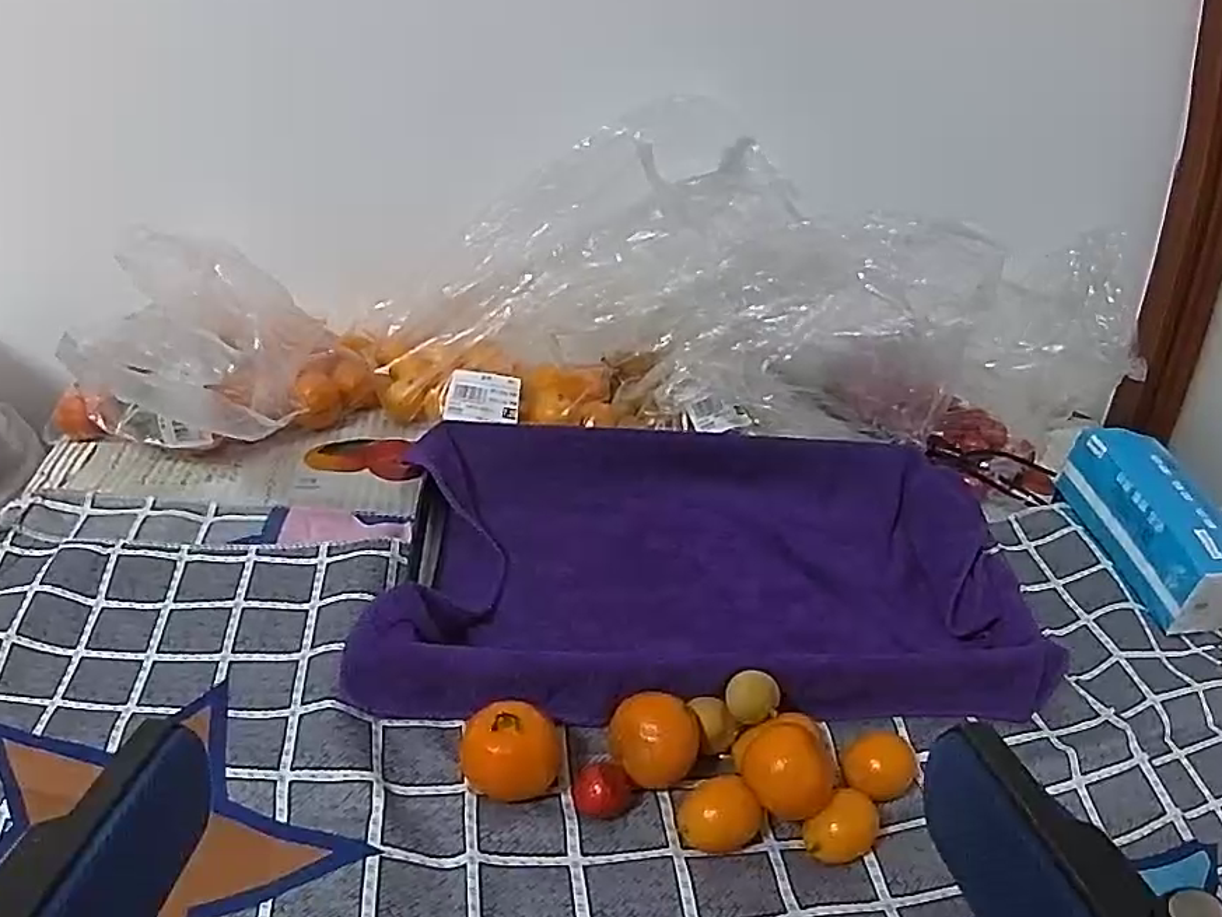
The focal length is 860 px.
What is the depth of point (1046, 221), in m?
0.66
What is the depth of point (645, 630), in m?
0.44
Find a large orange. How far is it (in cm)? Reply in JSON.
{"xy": [510, 745], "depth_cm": 33.8}
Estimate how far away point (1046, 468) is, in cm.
62.3
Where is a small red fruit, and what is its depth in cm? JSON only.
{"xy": [602, 790], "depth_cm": 34.0}
